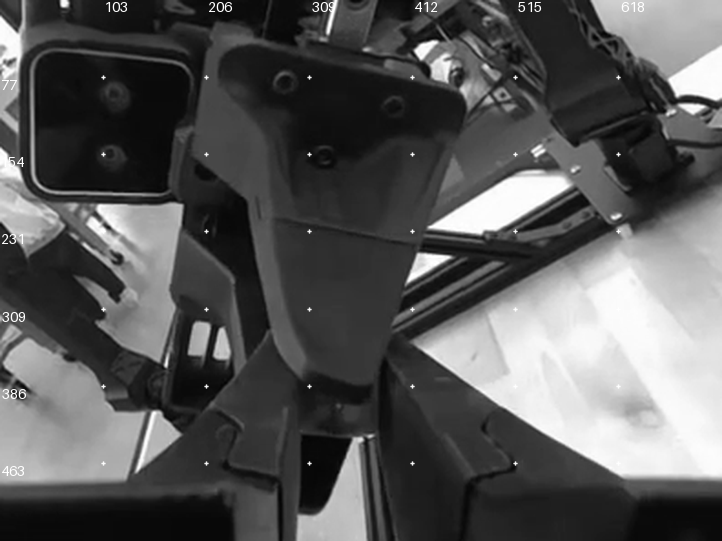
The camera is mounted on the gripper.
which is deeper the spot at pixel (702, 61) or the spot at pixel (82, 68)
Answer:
The spot at pixel (702, 61)
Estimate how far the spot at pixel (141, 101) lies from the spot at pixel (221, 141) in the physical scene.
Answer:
4.4 cm
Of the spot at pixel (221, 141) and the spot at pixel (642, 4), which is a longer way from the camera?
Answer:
The spot at pixel (642, 4)
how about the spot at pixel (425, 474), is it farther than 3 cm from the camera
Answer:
Yes
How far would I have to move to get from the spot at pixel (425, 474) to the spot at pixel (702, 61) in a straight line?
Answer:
79.4 cm
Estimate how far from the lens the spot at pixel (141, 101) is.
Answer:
14.6 cm
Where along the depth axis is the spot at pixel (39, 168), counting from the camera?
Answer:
14.3 cm
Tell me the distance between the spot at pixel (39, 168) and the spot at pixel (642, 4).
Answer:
306.8 cm
